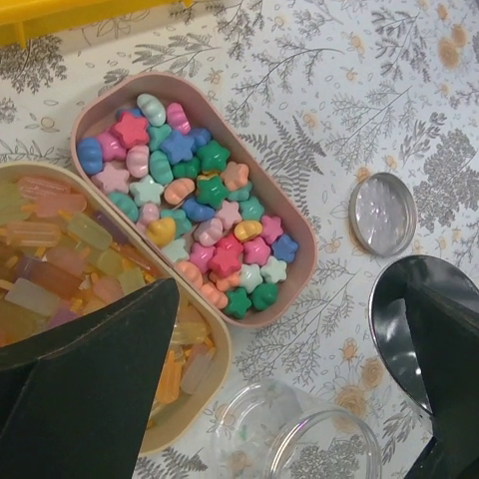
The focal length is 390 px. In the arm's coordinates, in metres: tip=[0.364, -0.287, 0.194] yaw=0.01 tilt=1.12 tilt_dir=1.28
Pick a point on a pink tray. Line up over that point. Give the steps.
Pink tray: pixel (167, 87)
Going straight down, the gripper lands at: (188, 295)
Gap right in the picture ≈ -0.021 m
Gap up in the picture ≈ 0.144 m
Picture right, in the arm's axes = (cos(yaw), sin(yaw)) = (cos(0.01), sin(0.01)) = (1.000, 0.010)
Picture up, in the arm's axes = (-sin(yaw), cos(yaw)) = (-0.010, 1.000)
Move = gap right * picture right + gap up * picture up = -0.021 * (1.000, 0.010) + 0.144 * (-0.010, 1.000) = (-0.022, 0.144) m
Goal = tip + move = (0.364, -0.287) + (-0.022, 0.144) = (0.342, -0.143) m
Distance to move = sqrt((-0.022)^2 + 0.144^2) = 0.146 m
Lined up to begin with (within 0.02 m)? 0.146 >= 0.02, so no
